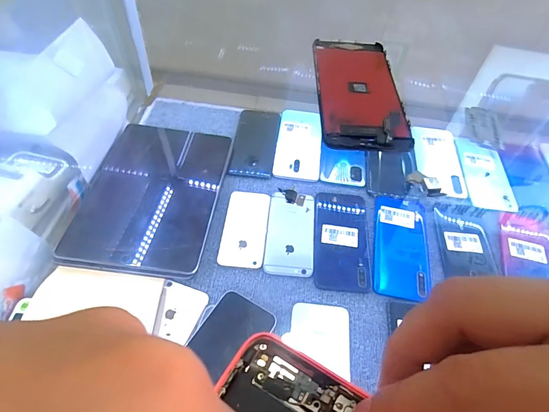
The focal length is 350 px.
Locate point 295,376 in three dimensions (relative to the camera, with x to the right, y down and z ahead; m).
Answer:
(0.008, 0.064, 0.130)

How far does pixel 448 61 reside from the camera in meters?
1.508

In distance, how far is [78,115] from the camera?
0.466m

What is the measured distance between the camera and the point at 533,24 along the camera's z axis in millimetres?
1288

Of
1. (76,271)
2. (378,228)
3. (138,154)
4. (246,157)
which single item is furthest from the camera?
(138,154)

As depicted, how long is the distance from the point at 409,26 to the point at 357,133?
156.4cm

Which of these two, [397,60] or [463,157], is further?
[397,60]

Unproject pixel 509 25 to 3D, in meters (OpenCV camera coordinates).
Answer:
(0.928, -0.714, 1.341)

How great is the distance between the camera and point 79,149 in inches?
18.81

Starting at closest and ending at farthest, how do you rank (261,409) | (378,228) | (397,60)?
(261,409)
(378,228)
(397,60)

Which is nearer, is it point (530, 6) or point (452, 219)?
point (452, 219)

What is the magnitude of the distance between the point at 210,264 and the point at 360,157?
0.298m

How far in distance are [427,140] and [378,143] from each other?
0.462 metres

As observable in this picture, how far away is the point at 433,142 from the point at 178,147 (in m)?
0.606

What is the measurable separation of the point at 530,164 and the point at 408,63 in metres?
1.154

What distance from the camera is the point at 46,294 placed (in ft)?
1.332

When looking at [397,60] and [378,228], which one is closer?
[378,228]

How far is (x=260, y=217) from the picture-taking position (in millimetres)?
505

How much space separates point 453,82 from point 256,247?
145.1cm

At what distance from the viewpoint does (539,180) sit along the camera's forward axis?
1.898 ft

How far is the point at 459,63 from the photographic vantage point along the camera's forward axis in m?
1.479

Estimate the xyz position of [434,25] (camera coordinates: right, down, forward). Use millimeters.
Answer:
(682, -772, 1464)

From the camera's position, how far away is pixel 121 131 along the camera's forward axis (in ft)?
1.880
